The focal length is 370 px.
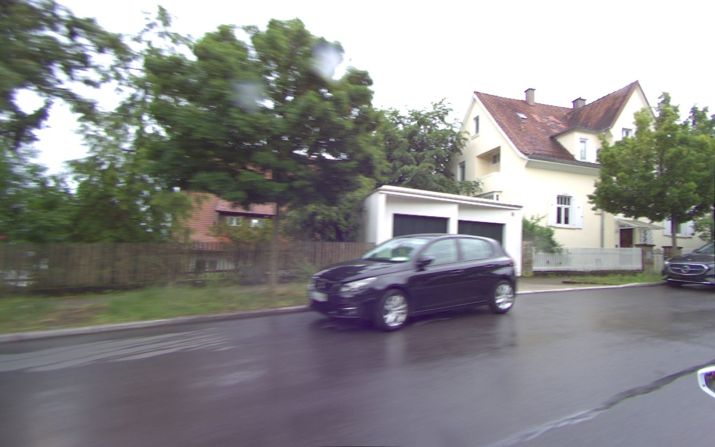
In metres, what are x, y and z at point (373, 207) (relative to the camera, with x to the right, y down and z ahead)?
(0.49, -0.65, 13.29)

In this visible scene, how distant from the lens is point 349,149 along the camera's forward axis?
297 inches

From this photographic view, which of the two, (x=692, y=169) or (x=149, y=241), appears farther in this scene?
(x=692, y=169)

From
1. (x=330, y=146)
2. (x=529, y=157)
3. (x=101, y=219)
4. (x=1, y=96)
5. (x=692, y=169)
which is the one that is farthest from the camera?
(x=529, y=157)

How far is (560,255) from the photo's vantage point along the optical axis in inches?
648

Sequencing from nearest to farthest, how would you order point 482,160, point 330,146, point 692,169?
point 330,146
point 692,169
point 482,160

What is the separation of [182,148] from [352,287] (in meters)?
4.21

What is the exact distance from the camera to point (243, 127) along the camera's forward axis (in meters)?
6.34

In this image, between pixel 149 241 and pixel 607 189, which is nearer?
pixel 149 241

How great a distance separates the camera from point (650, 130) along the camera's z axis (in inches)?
501

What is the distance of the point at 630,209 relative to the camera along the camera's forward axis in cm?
1445

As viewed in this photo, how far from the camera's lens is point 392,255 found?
6.16 meters

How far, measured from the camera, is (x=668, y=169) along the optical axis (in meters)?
12.5

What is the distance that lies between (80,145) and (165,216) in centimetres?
323

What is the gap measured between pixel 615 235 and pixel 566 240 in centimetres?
257

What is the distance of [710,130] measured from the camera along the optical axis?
1384 cm

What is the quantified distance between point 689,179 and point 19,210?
20.3 m

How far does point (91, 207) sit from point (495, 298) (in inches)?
480

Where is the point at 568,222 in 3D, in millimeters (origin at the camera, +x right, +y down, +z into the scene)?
(11312, -170, 19948)

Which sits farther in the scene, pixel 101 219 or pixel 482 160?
pixel 482 160

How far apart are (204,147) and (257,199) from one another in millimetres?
1335

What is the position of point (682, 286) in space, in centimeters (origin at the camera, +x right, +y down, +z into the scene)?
(929, 167, 1058)

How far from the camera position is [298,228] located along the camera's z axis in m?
14.7
